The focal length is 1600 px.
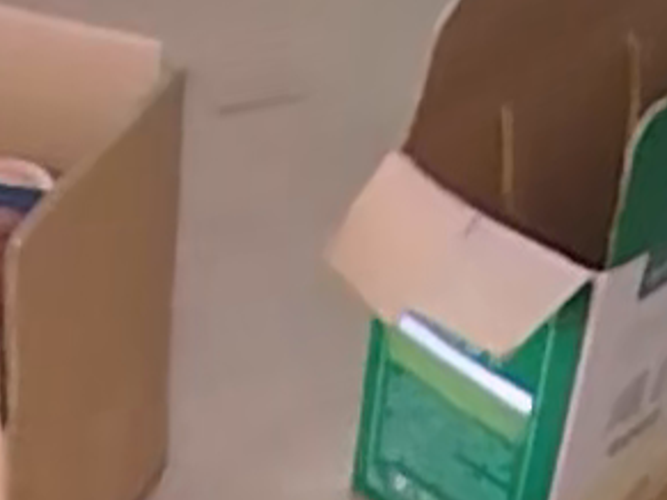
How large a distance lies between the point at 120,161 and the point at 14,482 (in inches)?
7.25

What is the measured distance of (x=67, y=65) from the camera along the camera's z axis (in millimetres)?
924

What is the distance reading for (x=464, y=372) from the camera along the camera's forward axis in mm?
872

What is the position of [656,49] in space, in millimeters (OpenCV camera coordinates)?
(221, -137, 1089)

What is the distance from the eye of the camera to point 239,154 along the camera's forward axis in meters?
1.343

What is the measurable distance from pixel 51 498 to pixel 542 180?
1.353 feet

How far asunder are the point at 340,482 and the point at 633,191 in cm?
32.4

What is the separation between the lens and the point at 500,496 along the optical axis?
920mm

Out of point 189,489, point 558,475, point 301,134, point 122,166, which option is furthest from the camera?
point 301,134

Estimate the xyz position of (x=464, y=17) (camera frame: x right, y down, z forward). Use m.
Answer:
(0.069, -0.124, 0.847)

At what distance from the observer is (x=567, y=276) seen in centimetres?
77.5

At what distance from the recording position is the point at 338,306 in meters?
1.036

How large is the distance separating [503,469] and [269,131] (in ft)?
1.617

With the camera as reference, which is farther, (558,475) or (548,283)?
(558,475)

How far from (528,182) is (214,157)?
37.3 centimetres

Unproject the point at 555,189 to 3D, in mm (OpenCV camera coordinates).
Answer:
(150, -41, 1080)

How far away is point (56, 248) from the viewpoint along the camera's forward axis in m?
0.708

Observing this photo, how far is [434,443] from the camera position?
36.88 inches

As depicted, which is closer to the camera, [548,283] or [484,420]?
[548,283]

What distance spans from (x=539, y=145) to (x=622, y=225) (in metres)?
0.251

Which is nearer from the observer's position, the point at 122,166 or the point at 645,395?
the point at 122,166

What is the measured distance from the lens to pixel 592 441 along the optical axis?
0.886 meters

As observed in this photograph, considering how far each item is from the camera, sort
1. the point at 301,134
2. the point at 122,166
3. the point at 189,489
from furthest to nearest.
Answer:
the point at 301,134 > the point at 189,489 > the point at 122,166
